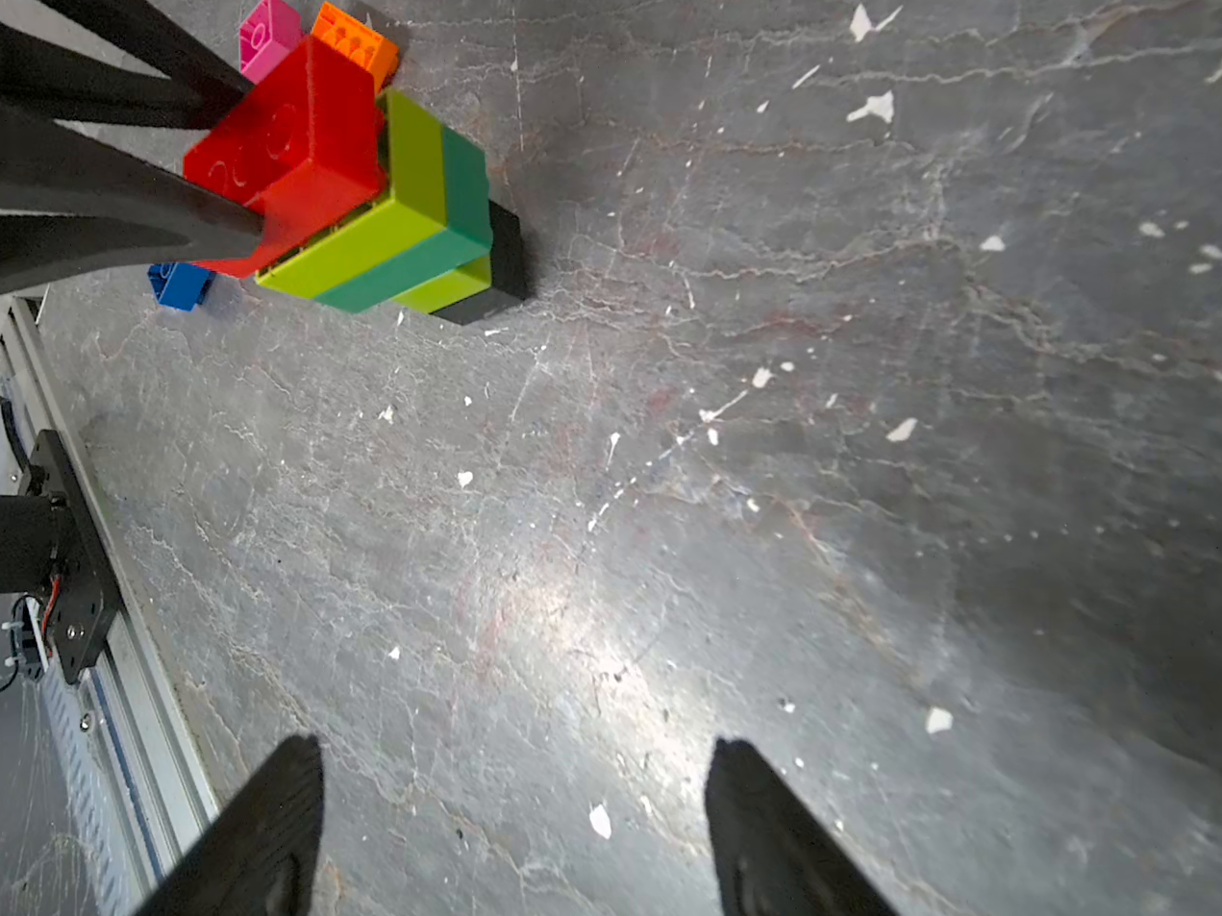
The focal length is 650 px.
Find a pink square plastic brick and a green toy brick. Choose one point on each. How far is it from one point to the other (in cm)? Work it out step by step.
Pink square plastic brick: pixel (271, 33), depth ≈ 33.9 cm
Green toy brick: pixel (406, 213), depth ≈ 16.9 cm
Gap in the image plane ≈ 16.7 cm
Depth gap = 33.9 − 16.9 = 17.0 cm
Straight-line distance = √(gap in the image plane² + depth gap²) = √(16.7² + 17.0²) = 23.8 cm
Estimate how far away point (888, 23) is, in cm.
17.4
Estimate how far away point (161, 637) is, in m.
0.371
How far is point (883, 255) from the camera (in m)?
0.167
